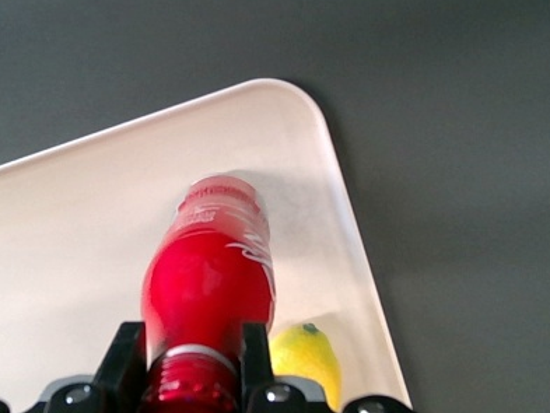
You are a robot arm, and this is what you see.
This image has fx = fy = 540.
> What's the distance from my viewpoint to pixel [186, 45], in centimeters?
30.2 centimeters
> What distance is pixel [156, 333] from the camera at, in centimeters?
15.5 centimeters
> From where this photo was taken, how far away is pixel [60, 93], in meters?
0.311 meters
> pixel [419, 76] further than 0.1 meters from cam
yes
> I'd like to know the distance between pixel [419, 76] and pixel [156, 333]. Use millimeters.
211 millimeters
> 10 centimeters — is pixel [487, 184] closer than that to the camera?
no
